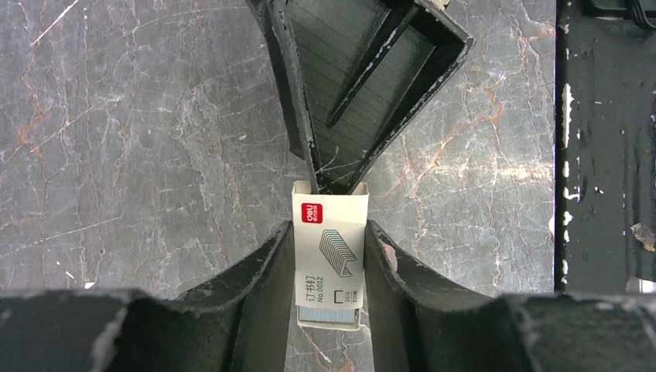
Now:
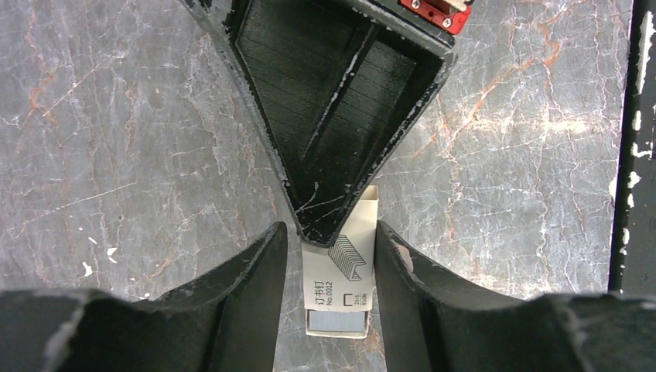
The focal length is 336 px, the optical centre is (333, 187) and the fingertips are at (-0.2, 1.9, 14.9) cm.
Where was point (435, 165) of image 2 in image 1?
[403, 204]
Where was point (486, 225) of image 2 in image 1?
[449, 258]
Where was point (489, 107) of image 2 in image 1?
[448, 155]
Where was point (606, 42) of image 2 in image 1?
[537, 105]
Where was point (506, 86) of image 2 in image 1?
[461, 137]
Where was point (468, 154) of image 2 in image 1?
[431, 195]
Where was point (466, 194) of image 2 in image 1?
[430, 230]
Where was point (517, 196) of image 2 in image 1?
[474, 232]
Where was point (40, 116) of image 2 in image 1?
[28, 152]
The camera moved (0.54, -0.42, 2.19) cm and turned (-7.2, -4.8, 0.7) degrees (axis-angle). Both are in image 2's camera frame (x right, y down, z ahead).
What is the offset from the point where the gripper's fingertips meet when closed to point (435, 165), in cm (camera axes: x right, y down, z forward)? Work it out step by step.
Match in image 1: (403, 204)
Lens distortion: small
Without the rotation = (403, 204) rotated by (7.2, 4.8, -0.7) degrees = (433, 161)
Shift in y = 161 - 165 = -4 px, too small to triangulate
Depth by eye ~ 20.8 cm
Right of the camera = (x - centre x) * depth / focal length = (435 - 333) * 20.8 / 336 = 6.3 cm
Down from the camera = (y - centre y) * depth / focal length = (165 - 187) * 20.8 / 336 = -1.4 cm
Offset = (right, down, depth) - fingertips = (6.3, -1.4, 20.8) - (-0.2, 1.9, 14.9) = (6.5, -3.3, 5.9) cm
Would the fingertips close on that exact spot? no
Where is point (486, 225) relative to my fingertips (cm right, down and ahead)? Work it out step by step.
Match in image 1: (449, 258)
Lens distortion: small
Without the rotation = (449, 258) rotated by (7.2, 4.8, -0.7) degrees = (480, 215)
Shift in y = 215 - 225 = -10 px
Pixels from centre = 215 - 187 = 28 px
Depth = (focal length * move down - pixels from centre * move ahead) / shift = (336 * (-0.42) - 28 * 2.19) / (-10) = (-141.12 - 61.32) / (-10) = -202.44 / (-10) = 20.2 cm
Right of the camera = (x - centre x) * depth / focal length = (486 - 333) * 20.2 / 336 = 9.2 cm
Down from the camera = (y - centre y) * depth / focal length = (225 - 187) * 20.2 / 336 = 2.3 cm
Offset = (right, down, depth) - fingertips = (9.2, 2.3, 20.2) - (-0.2, 1.9, 14.9) = (9.4, 0.4, 5.3) cm
Would the fingertips close on that exact spot? no
